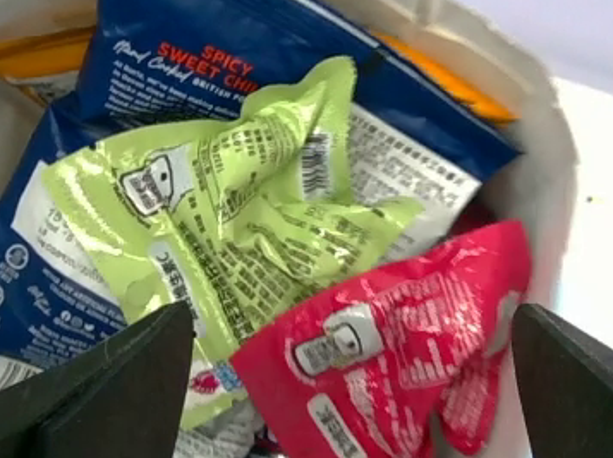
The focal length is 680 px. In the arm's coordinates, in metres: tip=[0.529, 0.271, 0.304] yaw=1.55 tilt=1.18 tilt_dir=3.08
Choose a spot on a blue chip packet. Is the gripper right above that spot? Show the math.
Blue chip packet: at (198, 16)
Spot straight below the gripper: (334, 355)
Gap right in the image ≈ -0.042 m
Gap up in the image ≈ 0.086 m
Image right, in the arm's axes = (cos(yaw), sin(yaw)) = (cos(1.55), sin(1.55)) = (0.021, 1.000)
Image up, in the arm's axes = (-sin(yaw), cos(yaw)) = (-1.000, 0.021)
Move = gap right × image right + gap up × image up = -0.042 × (0.021, 1.000) + 0.086 × (-1.000, 0.021) = (-0.087, -0.040) m
New position = tip + move = (0.529, 0.271) + (-0.087, -0.040) = (0.442, 0.231) m
Distance to move = √((-0.087)² + (-0.040)²) = 0.096 m
Lined up (within 0.02 m)? 0.096 ≥ 0.02, so no
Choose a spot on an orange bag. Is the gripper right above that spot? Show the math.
Orange bag: at (18, 57)
Spot straight below the gripper: (334, 355)
Gap right in the image ≈ -0.096 m
Gap up in the image ≈ 0.082 m
Image right, in the arm's axes = (cos(yaw), sin(yaw)) = (cos(1.55), sin(1.55)) = (0.021, 1.000)
Image up, in the arm's axes = (-sin(yaw), cos(yaw)) = (-1.000, 0.021)
Move = gap right × image right + gap up × image up = -0.096 × (0.021, 1.000) + 0.082 × (-1.000, 0.021) = (-0.084, -0.094) m
New position = tip + move = (0.529, 0.271) + (-0.084, -0.094) = (0.445, 0.177) m
Distance to move = √((-0.084)² + (-0.094)²) = 0.126 m
Lined up (within 0.02 m)? 0.126 ≥ 0.02, so no
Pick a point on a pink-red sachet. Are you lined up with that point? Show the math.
Pink-red sachet: at (387, 366)
Spot straight below the gripper: (334, 355)
Gap right in the image ≈ 0.016 m
Gap up in the image ≈ -0.003 m
Image right, in the arm's axes = (cos(yaw), sin(yaw)) = (cos(1.55), sin(1.55)) = (0.021, 1.000)
Image up, in the arm's axes = (-sin(yaw), cos(yaw)) = (-1.000, 0.021)
Move = gap right × image right + gap up × image up = 0.016 × (0.021, 1.000) + (-0.003) × (-1.000, 0.021) = (0.003, 0.016) m
New position = tip + move = (0.529, 0.271) + (0.003, 0.016) = (0.532, 0.287) m
Distance to move = √(0.003² + 0.016²) = 0.016 m
Lined up (within 0.02 m)? 0.016 < 0.02, so yes
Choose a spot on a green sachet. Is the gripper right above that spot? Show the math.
Green sachet: at (225, 218)
Spot straight below the gripper: (334, 355)
Gap right in the image ≈ -0.034 m
Gap up in the image ≈ 0.036 m
Image right, in the arm's axes = (cos(yaw), sin(yaw)) = (cos(1.55), sin(1.55)) = (0.021, 1.000)
Image up, in the arm's axes = (-sin(yaw), cos(yaw)) = (-1.000, 0.021)
Move = gap right × image right + gap up × image up = -0.034 × (0.021, 1.000) + 0.036 × (-1.000, 0.021) = (-0.037, -0.033) m
New position = tip + move = (0.529, 0.271) + (-0.037, -0.033) = (0.492, 0.238) m
Distance to move = √((-0.037)² + (-0.033)²) = 0.050 m
Lined up (within 0.02 m)? 0.050 ≥ 0.02, so no
